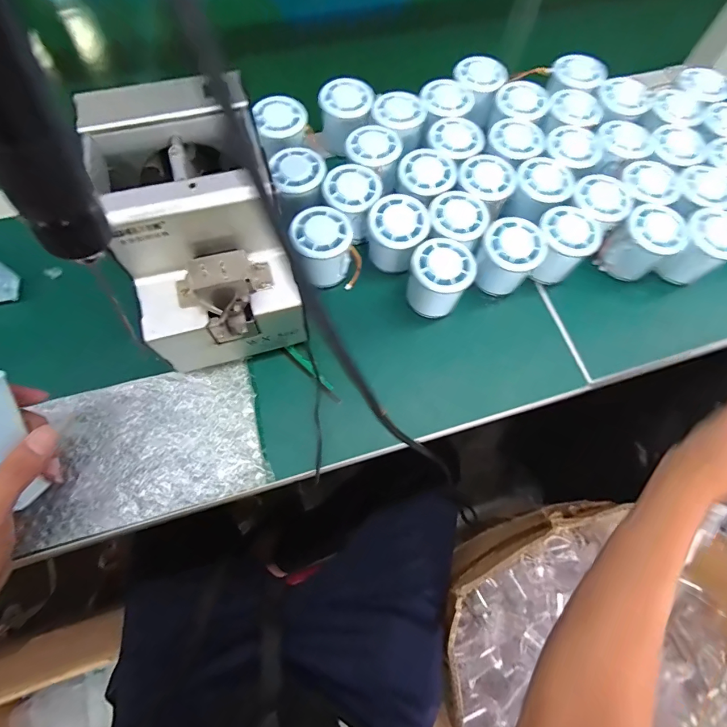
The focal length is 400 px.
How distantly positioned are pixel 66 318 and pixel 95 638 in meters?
0.477

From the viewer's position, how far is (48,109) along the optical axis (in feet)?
0.521

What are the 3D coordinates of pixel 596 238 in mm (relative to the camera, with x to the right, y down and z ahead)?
(223, -120, 388)

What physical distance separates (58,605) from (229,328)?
95.6 centimetres

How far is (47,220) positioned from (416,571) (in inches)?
20.16

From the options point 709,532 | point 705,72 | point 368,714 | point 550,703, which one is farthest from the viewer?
point 709,532

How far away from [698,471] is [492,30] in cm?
95.3

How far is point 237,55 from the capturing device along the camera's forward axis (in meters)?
0.589

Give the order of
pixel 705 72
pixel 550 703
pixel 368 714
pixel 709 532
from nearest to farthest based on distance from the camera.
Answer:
pixel 550 703 < pixel 368 714 < pixel 705 72 < pixel 709 532

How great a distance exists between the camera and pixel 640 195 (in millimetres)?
408

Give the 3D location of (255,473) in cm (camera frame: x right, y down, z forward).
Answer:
(-9.3, 9.5, 34.9)

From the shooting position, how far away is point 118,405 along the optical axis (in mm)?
362

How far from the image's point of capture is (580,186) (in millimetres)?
411

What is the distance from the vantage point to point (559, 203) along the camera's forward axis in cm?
40.5

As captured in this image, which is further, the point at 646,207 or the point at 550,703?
the point at 646,207

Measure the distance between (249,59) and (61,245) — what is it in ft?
1.876

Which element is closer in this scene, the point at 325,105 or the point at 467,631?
the point at 325,105

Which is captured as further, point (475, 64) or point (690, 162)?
point (475, 64)

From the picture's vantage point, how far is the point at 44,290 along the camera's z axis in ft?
1.370

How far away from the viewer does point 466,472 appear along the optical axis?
1.087 metres

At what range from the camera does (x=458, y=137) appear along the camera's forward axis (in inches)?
16.84

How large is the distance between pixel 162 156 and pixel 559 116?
0.410m

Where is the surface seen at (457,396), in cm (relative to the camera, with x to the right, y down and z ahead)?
(10.4, 3.7, 44.7)
